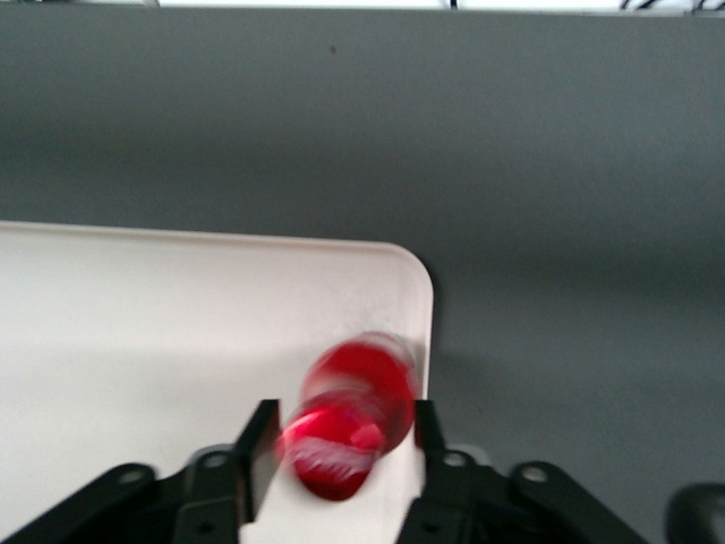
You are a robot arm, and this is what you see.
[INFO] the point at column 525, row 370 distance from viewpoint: 0.295 metres.
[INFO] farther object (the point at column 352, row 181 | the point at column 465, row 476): The point at column 352, row 181.
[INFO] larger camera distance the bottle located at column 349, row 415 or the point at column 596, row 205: The point at column 596, row 205.
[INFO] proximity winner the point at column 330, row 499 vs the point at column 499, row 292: The point at column 330, row 499.
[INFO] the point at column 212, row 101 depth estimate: 0.327 metres.
